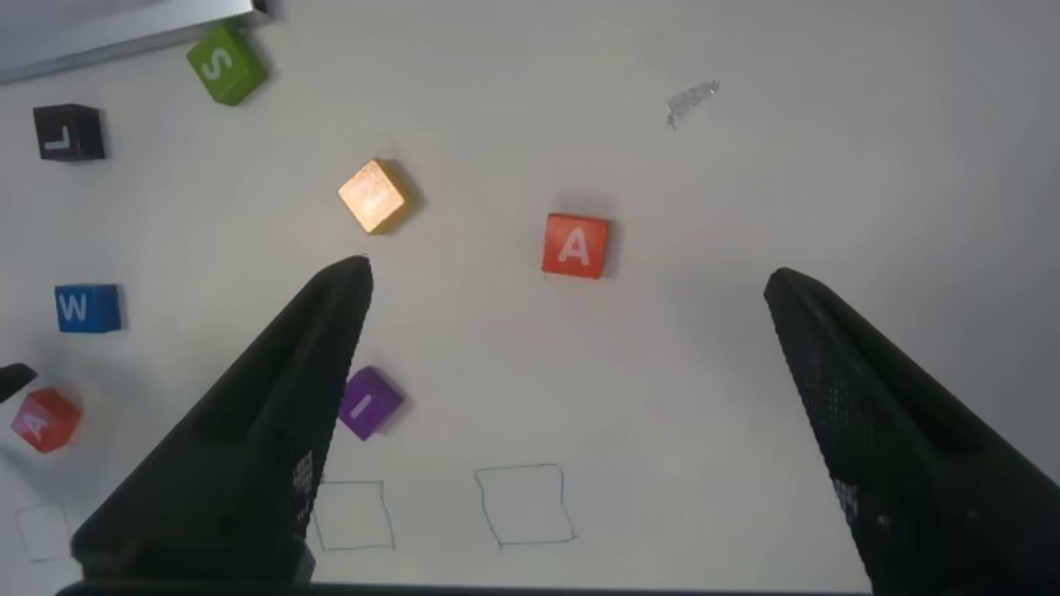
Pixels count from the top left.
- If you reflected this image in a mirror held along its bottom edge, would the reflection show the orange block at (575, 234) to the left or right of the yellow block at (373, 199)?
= right
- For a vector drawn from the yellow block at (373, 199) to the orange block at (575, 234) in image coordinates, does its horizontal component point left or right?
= right
